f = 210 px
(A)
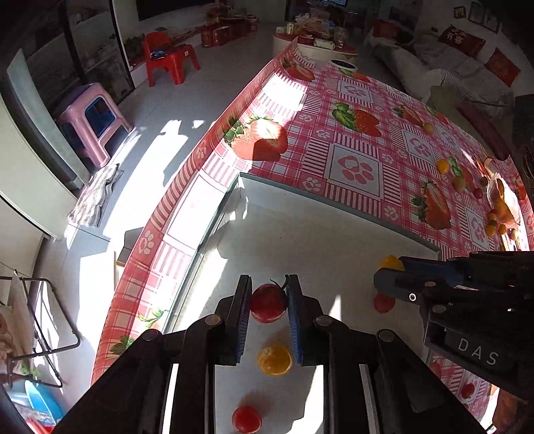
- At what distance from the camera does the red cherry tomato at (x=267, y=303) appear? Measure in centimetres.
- around 10.6 centimetres
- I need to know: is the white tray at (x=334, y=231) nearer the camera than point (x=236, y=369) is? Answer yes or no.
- no
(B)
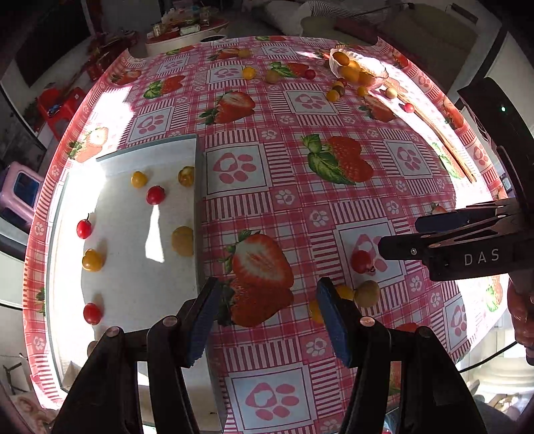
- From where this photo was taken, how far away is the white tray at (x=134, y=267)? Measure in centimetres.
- around 17.0 centimetres
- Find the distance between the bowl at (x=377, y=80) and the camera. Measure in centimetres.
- around 26.0 centimetres
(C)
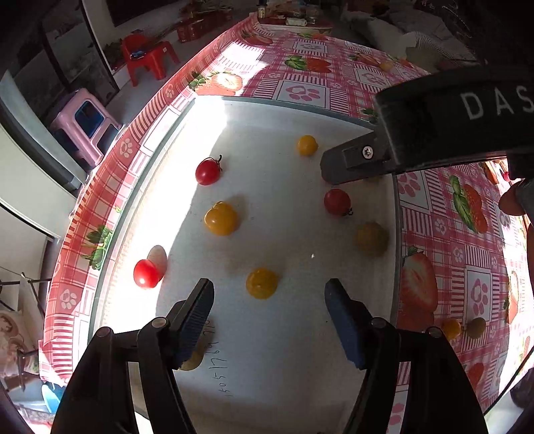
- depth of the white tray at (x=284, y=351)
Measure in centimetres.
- around 12.6 centimetres
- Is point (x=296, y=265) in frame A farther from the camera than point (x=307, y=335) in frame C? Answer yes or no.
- yes
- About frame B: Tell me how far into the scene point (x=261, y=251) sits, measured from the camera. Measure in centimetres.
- around 18.8 centimetres
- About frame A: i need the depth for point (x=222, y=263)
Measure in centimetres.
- around 16.2 centimetres
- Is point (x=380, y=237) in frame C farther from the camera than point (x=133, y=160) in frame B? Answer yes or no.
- no
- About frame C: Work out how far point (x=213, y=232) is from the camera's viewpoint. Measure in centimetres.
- around 14.5 centimetres
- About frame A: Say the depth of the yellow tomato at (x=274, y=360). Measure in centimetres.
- around 11.6 centimetres
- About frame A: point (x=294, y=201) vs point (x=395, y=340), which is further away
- point (x=294, y=201)
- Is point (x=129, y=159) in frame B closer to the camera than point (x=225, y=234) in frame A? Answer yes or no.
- no
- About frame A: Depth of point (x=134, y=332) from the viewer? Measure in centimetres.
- around 12.0 centimetres
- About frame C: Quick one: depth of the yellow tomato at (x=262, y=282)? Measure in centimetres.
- around 12.8 centimetres
